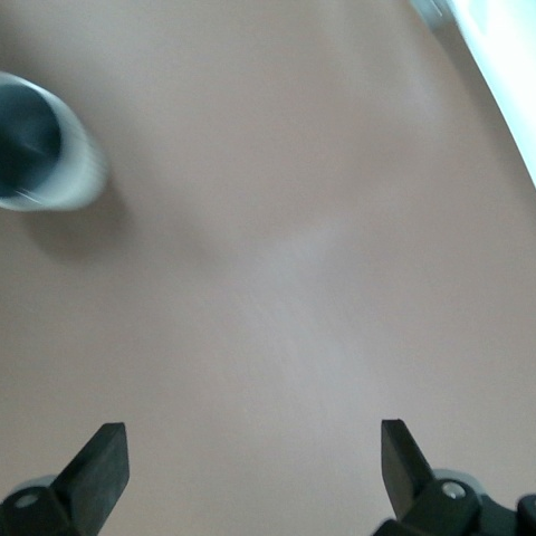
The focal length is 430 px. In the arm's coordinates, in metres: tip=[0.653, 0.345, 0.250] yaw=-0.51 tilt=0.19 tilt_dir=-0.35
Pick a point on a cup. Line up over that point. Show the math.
Cup: pixel (31, 153)
Going straight down, the gripper lands at: (221, 310)
Offset right in the image ~ -0.154 m
Offset up in the image ~ 0.143 m
Image right, in the arm's axes = (cos(yaw), sin(yaw)) = (cos(-0.51), sin(-0.51)) = (0.873, -0.488)
Image up, in the arm's axes = (-sin(yaw), cos(yaw)) = (0.488, 0.873)
Move = offset right * image right + offset up * image up = -0.154 * (0.873, -0.488) + 0.143 * (0.488, 0.873) = (-0.065, 0.200) m
New position = tip + move = (0.653, 0.345) + (-0.065, 0.200) = (0.588, 0.545) m
Length of the move = sqrt((-0.065)**2 + 0.200**2) = 0.210 m
Already lined up (within 0.02 m)? 0.210 >= 0.02, so no
